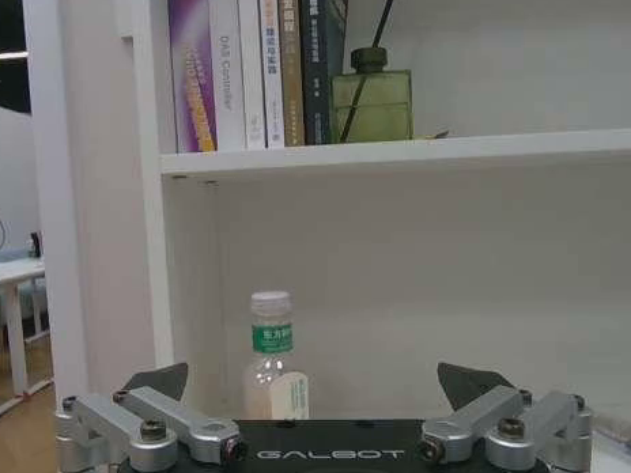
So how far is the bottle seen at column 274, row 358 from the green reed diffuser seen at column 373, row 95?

Approx. 30.4 centimetres

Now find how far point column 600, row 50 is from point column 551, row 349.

Approx. 39.7 centimetres

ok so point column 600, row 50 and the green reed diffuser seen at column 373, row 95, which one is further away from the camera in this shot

Point column 600, row 50

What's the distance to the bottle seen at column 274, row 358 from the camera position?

Approx. 52.4 centimetres

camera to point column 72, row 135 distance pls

Approx. 75.0 centimetres

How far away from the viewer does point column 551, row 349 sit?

Approx. 73.9 centimetres

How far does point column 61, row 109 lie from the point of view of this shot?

Approx. 73.9 centimetres

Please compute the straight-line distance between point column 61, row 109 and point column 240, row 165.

Approx. 39.3 centimetres

